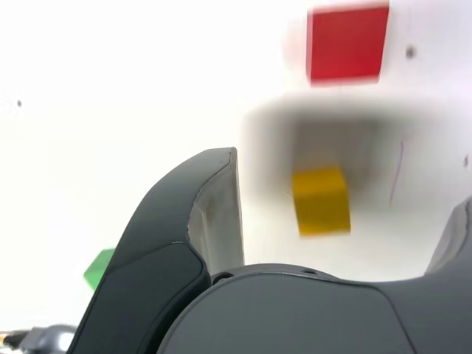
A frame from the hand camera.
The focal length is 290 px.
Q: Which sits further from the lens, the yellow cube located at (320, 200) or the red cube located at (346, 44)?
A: The yellow cube
